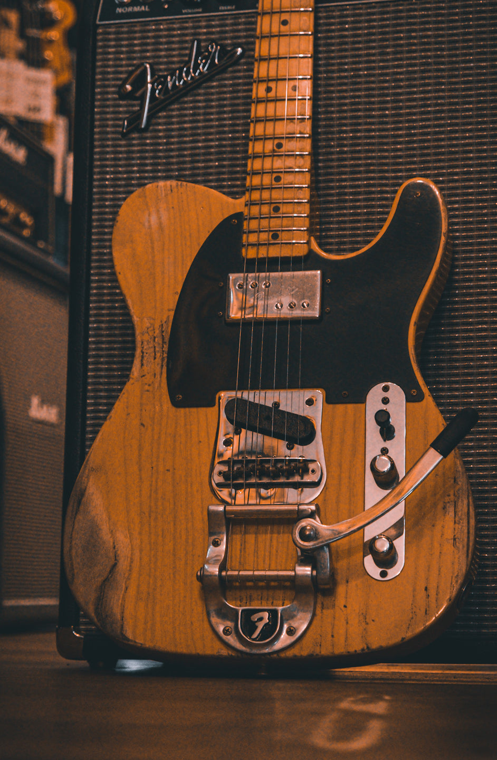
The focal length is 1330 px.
[INFO] est. distance the chrome pickup cover at (274, 295) to the fret wire at (279, 201): 9.3 cm
[INFO] est. distance the chrome control plate at (376, 492) to the guitar body at (178, 446): 16.9 cm
[INFO] est. distance the spot at pixel (295, 528) to the black pickguard at (317, 343): 16.3 cm
[INFO] est. distance the spot at pixel (416, 301) to the spot at pixel (276, 239): 13.9 cm
[INFO] the chrome pickup cover depth from viewpoint: 112.1 cm
[INFO] the chrome control plate at (376, 492) z-depth: 104.6 cm
